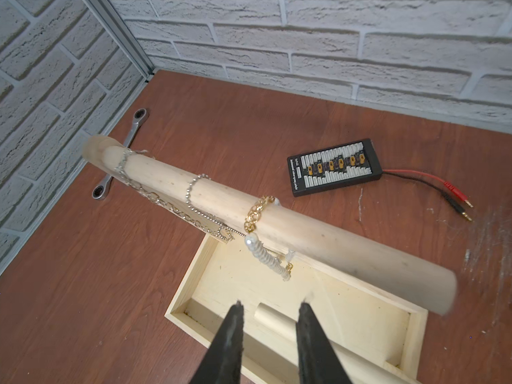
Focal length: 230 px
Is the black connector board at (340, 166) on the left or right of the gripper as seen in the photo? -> right
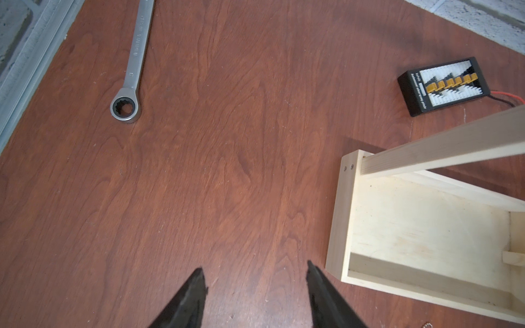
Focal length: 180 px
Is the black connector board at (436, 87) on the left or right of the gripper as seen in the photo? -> right
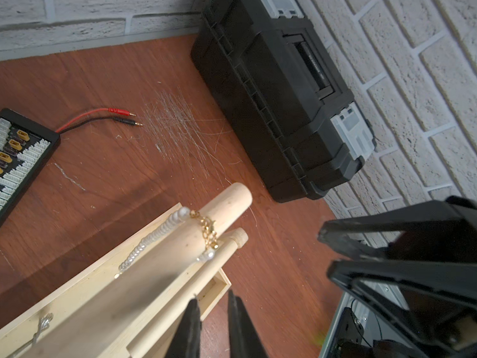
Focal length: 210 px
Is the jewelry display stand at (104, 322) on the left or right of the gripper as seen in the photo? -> left
